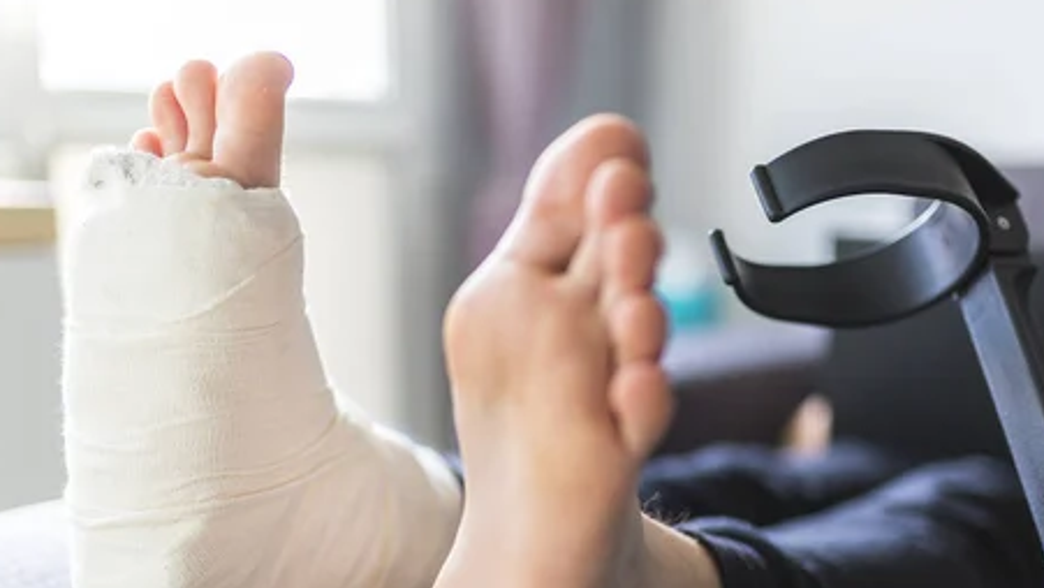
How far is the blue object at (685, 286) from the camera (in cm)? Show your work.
Opposite edges: (671, 228), (702, 328)
Physical size ≈ 17.5 cm
Apparent size = √((702 - 671)² + (328 - 228)²) = 105 px
Focal length ≈ 1350 px
Depth = focal length × physical size / apparent size = 1350 × 17.5 / 105 = 225.0 cm
